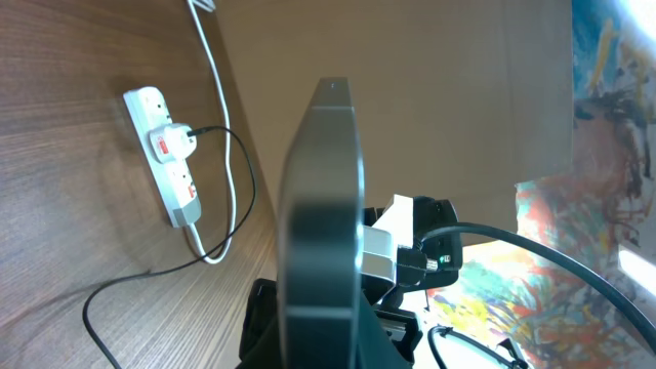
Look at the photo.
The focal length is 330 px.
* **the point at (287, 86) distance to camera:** 820 millimetres
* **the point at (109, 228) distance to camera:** 381 millimetres
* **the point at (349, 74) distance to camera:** 796 millimetres
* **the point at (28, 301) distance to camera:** 286 millimetres
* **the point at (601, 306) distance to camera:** 2724 millimetres
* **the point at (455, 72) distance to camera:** 775 millimetres
